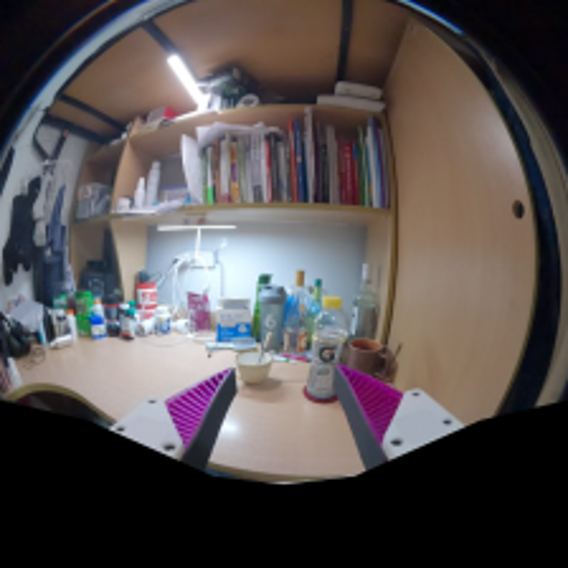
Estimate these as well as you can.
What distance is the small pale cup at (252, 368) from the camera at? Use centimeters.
Roughly 48.8 cm from the viewpoint.
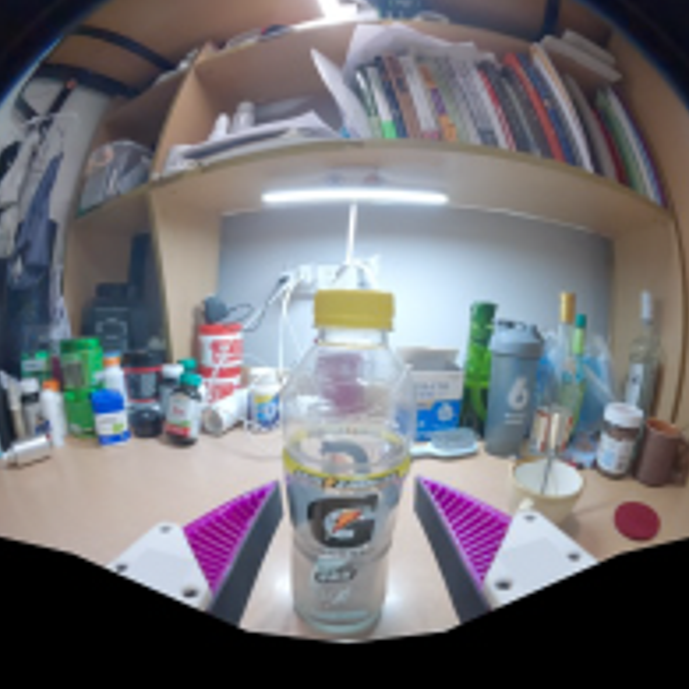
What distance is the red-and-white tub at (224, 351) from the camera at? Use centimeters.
Roughly 61.9 cm from the viewpoint.
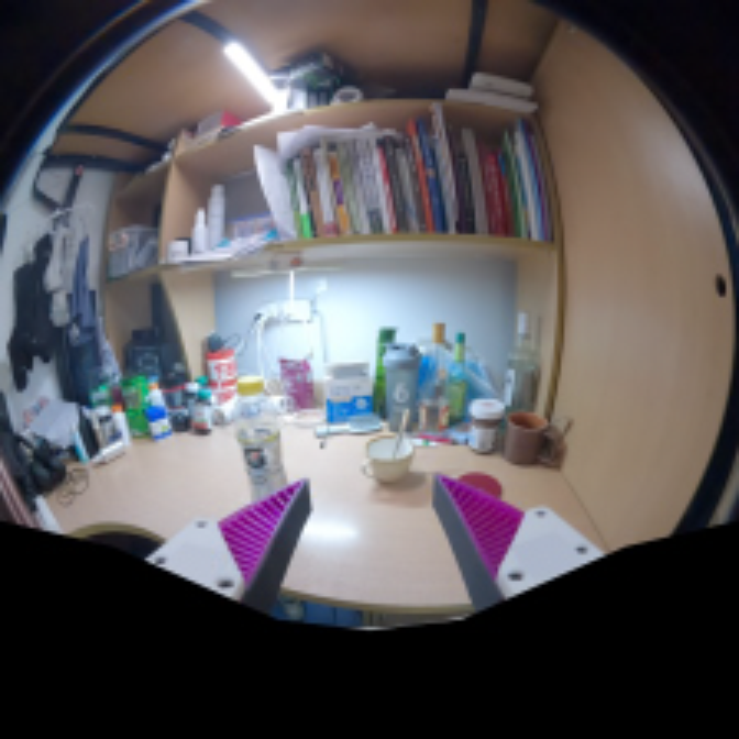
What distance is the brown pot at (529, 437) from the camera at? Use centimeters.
Roughly 53.0 cm from the viewpoint.
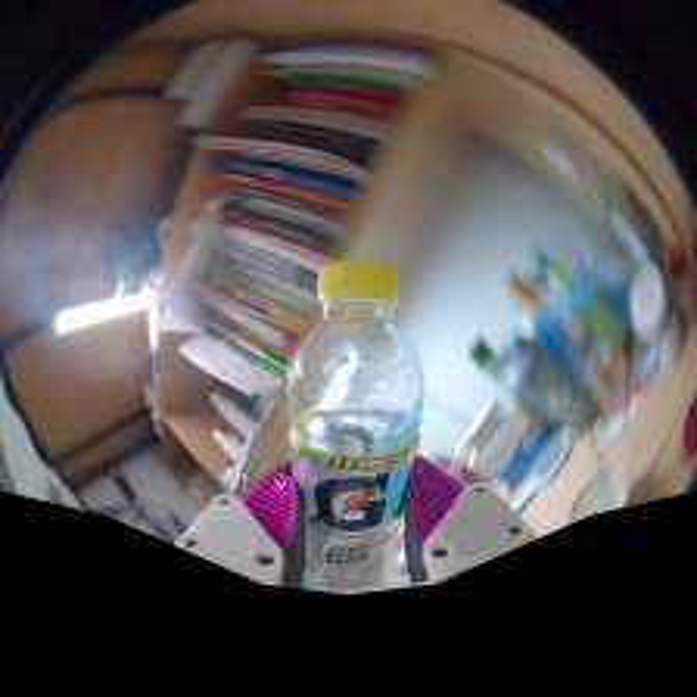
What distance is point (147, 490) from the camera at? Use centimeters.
Roughly 73.9 cm from the viewpoint.
